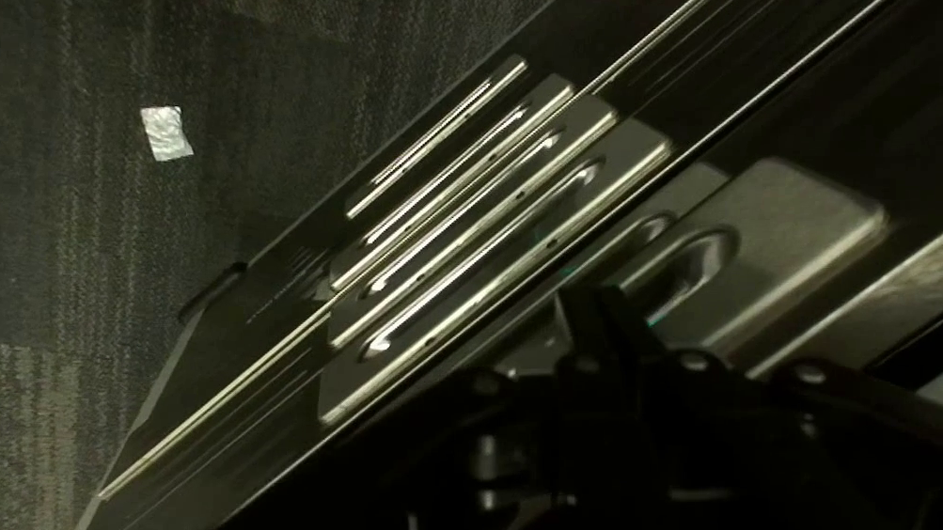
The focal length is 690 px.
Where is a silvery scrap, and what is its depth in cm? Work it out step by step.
Position in the image: (166, 133)
Opposite edges: (158, 107), (174, 160)
Span in pixels = √((174 − 158)² + (160 − 107)²) = 55 px
Real span ≈ 7.1 cm
Distance = focal length × real span ÷ span in pixels = 690 × 7.1 ÷ 55 = 89.1 cm
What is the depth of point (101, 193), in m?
0.97
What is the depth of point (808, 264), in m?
0.17
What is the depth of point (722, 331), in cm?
17.7
